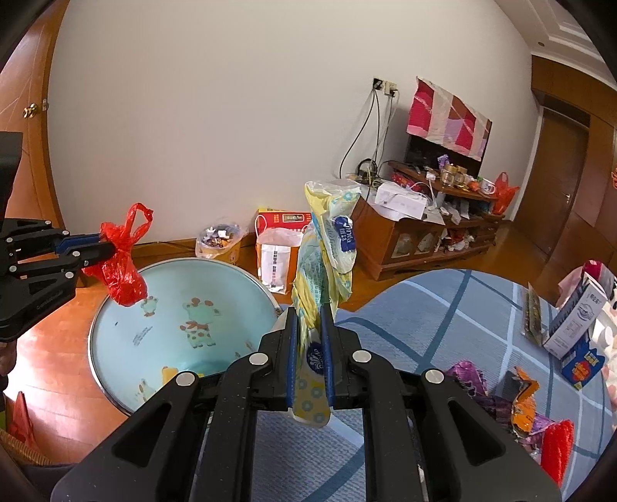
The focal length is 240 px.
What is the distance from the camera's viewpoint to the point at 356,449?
12.3cm

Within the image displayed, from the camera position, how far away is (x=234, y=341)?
35.8cm

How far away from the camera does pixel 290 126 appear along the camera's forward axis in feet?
3.633

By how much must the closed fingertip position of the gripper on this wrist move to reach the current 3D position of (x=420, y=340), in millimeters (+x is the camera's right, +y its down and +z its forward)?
(119, 53, 87)

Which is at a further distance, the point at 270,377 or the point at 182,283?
the point at 182,283

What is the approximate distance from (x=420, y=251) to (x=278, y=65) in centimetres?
126.5

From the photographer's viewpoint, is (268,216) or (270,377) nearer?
(270,377)

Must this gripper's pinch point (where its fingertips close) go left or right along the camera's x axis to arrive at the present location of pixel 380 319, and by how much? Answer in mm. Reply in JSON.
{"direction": "right", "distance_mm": 77}

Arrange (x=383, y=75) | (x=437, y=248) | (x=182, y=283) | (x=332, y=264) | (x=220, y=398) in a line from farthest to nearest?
(x=437, y=248) → (x=383, y=75) → (x=182, y=283) → (x=332, y=264) → (x=220, y=398)

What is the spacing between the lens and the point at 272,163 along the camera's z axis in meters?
1.194

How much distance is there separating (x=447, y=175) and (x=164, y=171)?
1.494 metres

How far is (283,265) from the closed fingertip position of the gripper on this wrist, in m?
0.899

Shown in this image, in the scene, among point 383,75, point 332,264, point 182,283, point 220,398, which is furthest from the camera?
point 383,75

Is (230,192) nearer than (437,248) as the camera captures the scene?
Yes

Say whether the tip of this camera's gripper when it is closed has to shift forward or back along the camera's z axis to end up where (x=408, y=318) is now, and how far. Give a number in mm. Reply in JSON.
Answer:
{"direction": "forward", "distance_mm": 110}

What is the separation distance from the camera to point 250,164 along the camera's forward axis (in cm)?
115.7

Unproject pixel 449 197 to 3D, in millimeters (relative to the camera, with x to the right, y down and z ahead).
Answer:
(888, -343, 1244)

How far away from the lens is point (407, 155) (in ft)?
4.096

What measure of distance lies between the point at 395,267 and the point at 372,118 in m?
0.875

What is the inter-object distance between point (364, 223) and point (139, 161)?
1240mm

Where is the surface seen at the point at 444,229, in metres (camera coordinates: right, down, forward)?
(0.882, -0.149, 1.326)

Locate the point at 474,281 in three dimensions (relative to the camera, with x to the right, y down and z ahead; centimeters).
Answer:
(27.0, 4.4, 30.9)

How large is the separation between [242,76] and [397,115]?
0.948m

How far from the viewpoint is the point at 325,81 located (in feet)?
3.327

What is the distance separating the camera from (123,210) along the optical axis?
1.000m

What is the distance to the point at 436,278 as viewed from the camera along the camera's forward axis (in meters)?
0.305

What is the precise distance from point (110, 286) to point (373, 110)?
4.776ft
